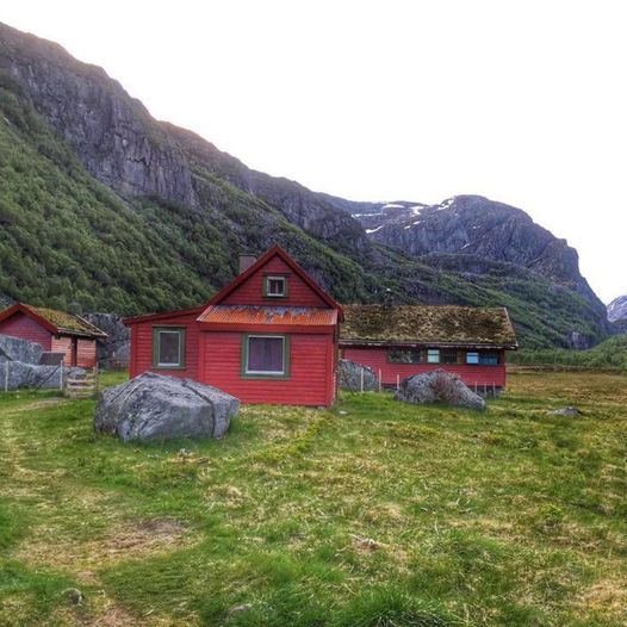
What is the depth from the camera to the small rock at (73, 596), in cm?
700.8
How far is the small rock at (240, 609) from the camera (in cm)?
668.8
